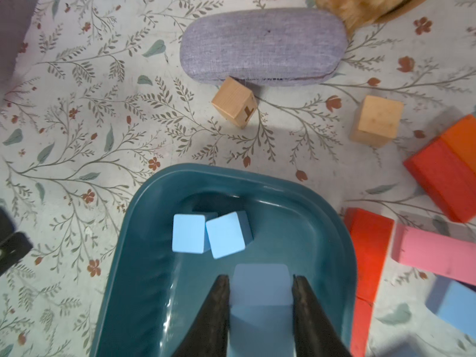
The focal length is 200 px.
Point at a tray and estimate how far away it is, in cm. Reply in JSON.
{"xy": [159, 281], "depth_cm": 18.5}
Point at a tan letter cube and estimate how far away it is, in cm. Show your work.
Location: (233, 101)
Opposite edges: (218, 91), (252, 113)
Size in pixels = √((252 − 218)² + (113 − 91)²) = 40 px
Physical size ≈ 3.9 cm
Distance = focal length × physical size / size in pixels = 200 × 3.9 / 40 = 19.5 cm
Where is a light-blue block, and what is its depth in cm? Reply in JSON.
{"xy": [229, 231], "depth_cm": 17.0}
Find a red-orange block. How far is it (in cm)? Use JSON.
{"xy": [445, 176], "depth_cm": 16.3}
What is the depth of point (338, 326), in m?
0.13
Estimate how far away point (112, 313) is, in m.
0.14
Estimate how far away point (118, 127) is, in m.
0.24
